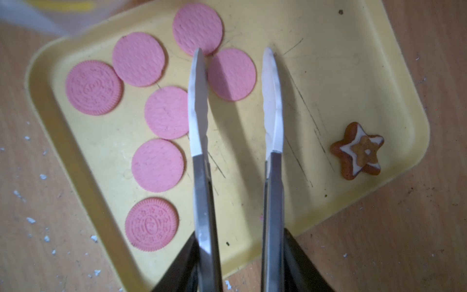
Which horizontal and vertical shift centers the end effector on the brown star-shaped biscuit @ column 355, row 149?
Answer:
Right 4.2 in / up 0.7 in
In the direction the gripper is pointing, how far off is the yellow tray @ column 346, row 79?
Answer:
4.3 in
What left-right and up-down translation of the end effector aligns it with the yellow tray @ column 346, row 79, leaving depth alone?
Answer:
Right 4.2 in / up 2.7 in
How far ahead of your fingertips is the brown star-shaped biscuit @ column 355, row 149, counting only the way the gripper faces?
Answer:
2.7 in
